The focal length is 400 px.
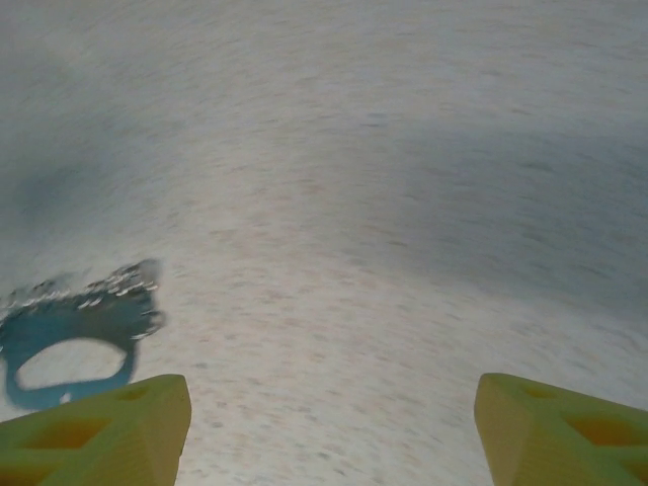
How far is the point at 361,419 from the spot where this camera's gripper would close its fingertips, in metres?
0.143

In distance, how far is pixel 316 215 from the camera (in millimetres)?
267

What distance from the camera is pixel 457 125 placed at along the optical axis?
0.839 feet

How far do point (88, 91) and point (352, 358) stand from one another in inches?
14.27

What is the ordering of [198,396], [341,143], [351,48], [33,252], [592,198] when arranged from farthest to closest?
[33,252]
[351,48]
[341,143]
[198,396]
[592,198]

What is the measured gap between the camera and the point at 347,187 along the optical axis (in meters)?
0.266

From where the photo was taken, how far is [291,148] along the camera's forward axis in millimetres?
290

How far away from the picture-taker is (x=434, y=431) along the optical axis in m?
0.208

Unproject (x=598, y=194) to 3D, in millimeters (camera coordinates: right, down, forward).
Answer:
(152, -29, 217)

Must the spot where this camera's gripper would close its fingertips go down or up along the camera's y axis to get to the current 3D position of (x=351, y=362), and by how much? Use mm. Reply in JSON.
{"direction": "down", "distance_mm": 33}

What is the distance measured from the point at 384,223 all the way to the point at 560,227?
0.099 m

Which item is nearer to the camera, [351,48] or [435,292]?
[435,292]

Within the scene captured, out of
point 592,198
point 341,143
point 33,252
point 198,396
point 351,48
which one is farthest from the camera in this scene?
point 33,252

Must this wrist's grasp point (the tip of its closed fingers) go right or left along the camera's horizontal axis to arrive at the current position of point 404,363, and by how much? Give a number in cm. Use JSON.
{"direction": "right", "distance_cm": 4.3}

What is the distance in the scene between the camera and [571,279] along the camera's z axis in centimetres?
20.9

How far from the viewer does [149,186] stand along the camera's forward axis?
32.2 centimetres

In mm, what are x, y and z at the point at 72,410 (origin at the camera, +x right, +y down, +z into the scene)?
(-47, 31, 73)

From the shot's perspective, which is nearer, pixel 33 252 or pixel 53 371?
pixel 53 371

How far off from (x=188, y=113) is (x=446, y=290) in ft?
0.828

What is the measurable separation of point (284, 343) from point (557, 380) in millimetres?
151

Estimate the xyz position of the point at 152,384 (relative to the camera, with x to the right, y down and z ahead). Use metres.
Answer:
(-0.037, 0.029, 0.084)

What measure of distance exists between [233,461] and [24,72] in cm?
46.1

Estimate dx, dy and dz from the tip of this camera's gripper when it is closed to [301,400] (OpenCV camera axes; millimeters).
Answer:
(-16, 56, 141)

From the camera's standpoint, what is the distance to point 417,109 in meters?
0.268

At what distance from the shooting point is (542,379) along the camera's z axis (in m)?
0.200

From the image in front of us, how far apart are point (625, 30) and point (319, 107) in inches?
7.75
